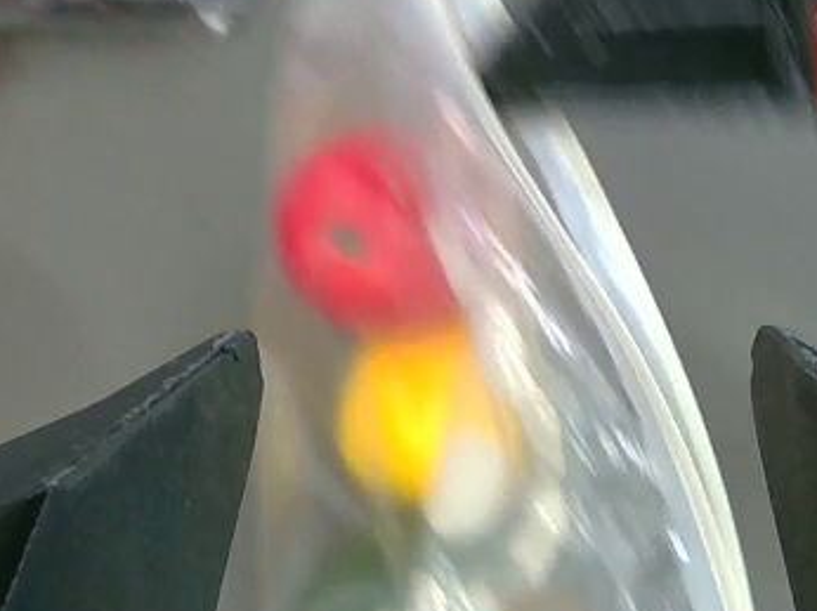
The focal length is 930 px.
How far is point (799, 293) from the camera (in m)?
0.442
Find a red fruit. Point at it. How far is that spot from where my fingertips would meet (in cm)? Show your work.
Where the fingertips would meet: at (502, 351), depth: about 14.9 cm
Red fruit: at (355, 248), depth: about 30.0 cm
Forward = object depth - fingertip depth = 30.0 - 14.9 = 15.1 cm
Right of the fingertips: about -4.7 cm
Down from the fingertips: about -1.4 cm
Total distance = sqrt(forward^2 + right^2 + down^2) = sqrt(15.1^2 + (-4.7)^2 + (-1.4)^2) = 15.9 cm
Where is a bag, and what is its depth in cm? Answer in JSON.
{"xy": [471, 324], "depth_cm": 23.8}
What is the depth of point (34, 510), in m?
0.080
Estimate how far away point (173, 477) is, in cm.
11.3
